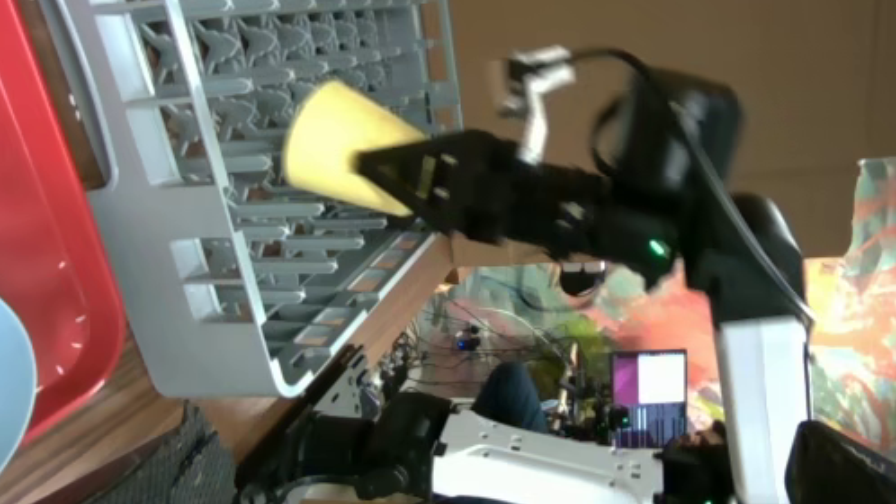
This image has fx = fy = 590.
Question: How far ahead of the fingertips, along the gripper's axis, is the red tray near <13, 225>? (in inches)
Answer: 8.7

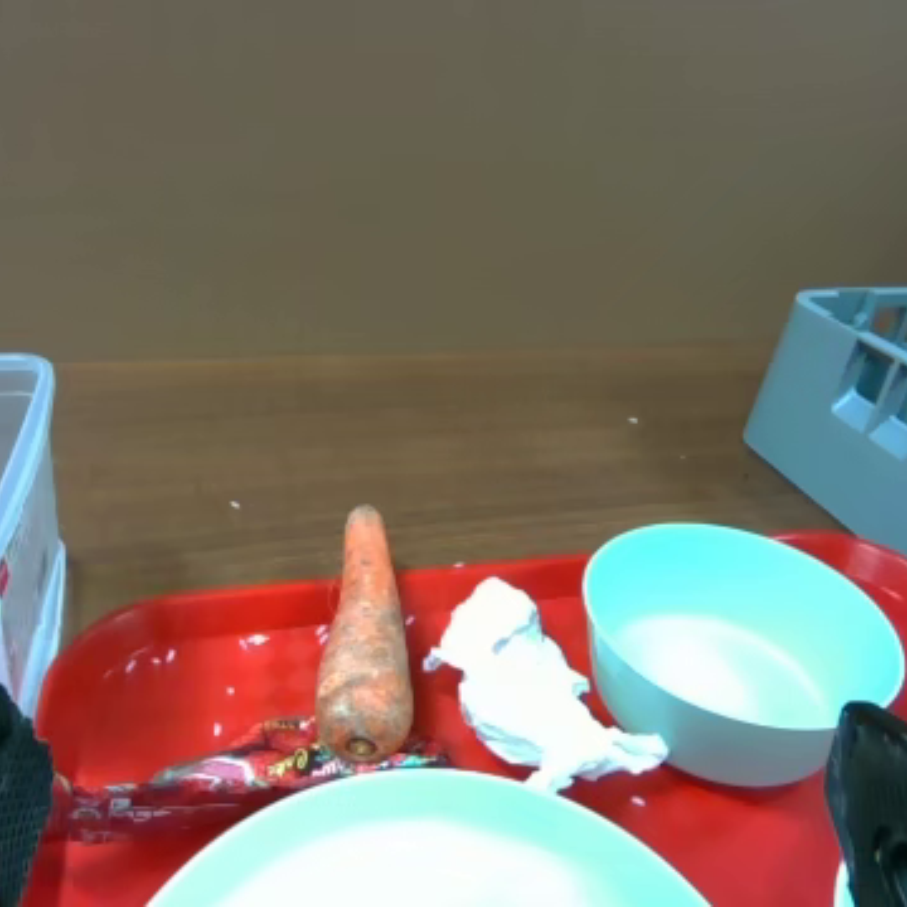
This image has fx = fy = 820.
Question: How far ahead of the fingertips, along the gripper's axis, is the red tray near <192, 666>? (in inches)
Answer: 7.4

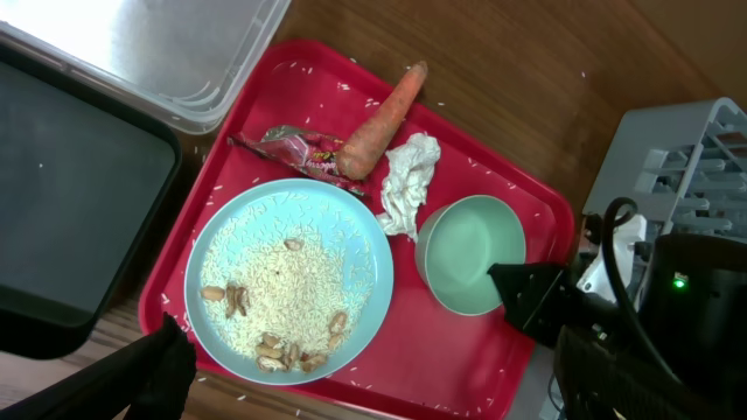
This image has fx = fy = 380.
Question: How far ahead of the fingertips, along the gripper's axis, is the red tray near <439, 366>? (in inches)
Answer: 8.9

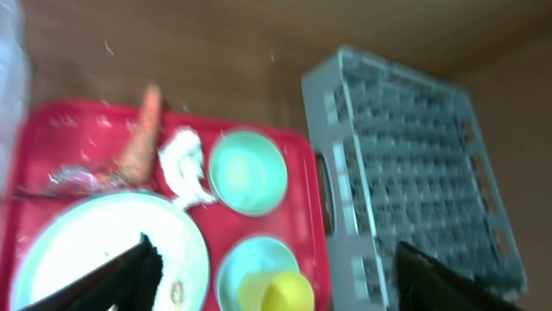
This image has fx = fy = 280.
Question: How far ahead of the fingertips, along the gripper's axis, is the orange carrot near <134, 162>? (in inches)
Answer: 8.5

